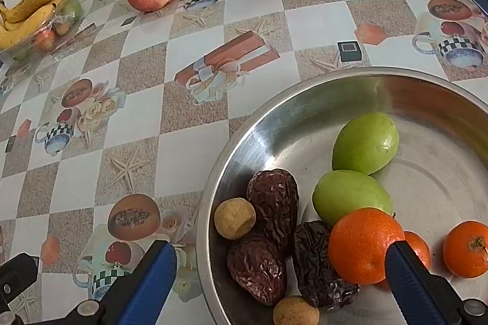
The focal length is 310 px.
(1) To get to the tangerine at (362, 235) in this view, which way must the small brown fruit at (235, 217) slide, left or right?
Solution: right
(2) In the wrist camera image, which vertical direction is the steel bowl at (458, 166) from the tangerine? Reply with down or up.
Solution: up
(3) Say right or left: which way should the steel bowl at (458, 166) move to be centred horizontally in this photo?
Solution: left
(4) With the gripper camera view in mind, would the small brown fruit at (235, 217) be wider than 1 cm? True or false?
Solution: True.
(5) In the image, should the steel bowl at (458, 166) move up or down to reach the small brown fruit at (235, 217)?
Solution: down
